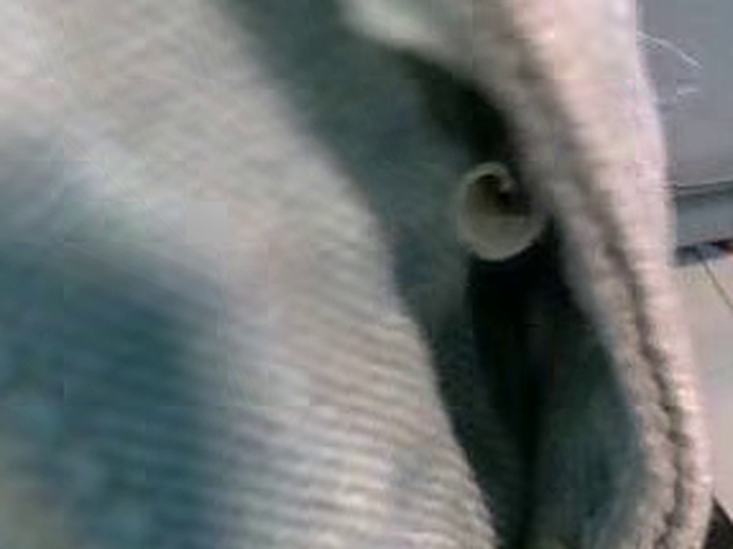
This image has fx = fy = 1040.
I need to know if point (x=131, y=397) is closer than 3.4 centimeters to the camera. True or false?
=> false
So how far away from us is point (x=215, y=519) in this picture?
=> Maybe 6.3 centimeters.
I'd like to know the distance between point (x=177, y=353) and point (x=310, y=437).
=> Estimated: 1.0 centimeters.
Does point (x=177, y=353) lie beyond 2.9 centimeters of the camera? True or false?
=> true
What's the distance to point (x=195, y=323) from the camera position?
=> Around 6.5 centimeters.
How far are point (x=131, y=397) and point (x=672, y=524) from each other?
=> Best guess: 3.5 centimeters.
